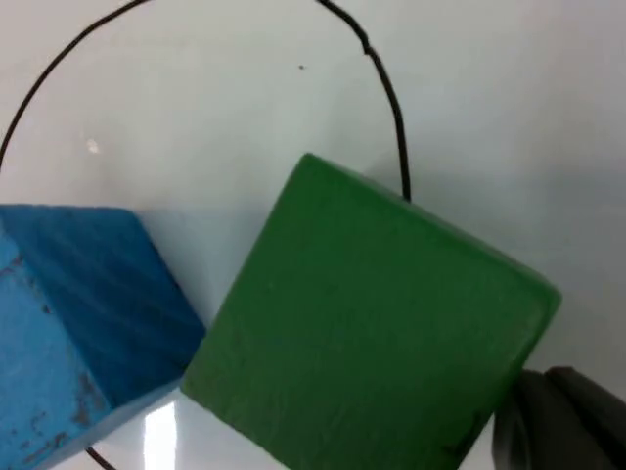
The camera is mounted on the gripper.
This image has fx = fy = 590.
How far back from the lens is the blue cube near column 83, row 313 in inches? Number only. 5.0
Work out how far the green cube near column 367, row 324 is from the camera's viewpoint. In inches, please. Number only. 3.8
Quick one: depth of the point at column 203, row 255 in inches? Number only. 6.7
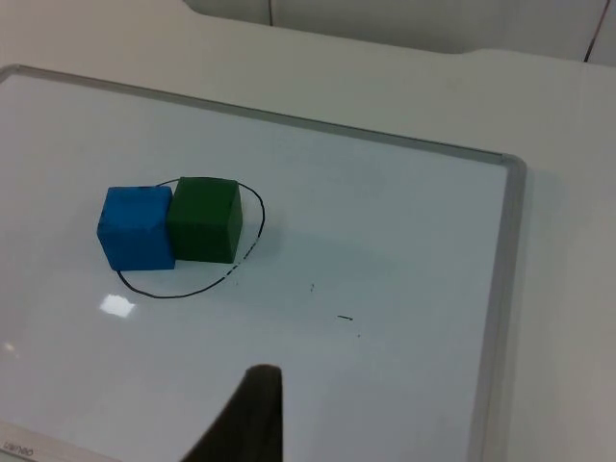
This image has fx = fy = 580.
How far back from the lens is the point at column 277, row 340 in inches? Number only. 17.1
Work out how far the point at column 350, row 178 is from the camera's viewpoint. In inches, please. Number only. 21.8
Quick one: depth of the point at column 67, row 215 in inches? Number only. 20.6
